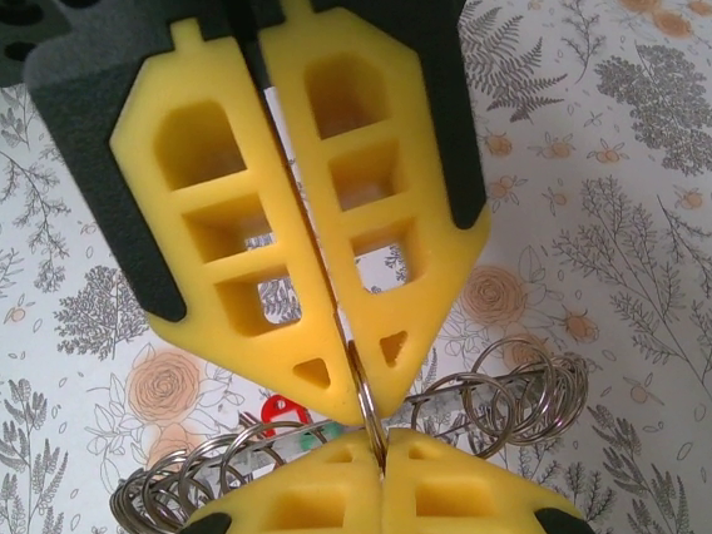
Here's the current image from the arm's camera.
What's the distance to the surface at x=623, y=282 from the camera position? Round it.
Estimated at 0.30 meters.

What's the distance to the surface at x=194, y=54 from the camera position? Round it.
Estimated at 0.06 meters.

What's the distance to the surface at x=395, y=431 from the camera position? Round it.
Estimated at 0.09 meters.

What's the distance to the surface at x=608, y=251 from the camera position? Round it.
Estimated at 0.31 meters.

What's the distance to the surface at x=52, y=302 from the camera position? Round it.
Estimated at 0.29 meters.

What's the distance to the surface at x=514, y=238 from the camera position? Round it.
Estimated at 0.31 meters.

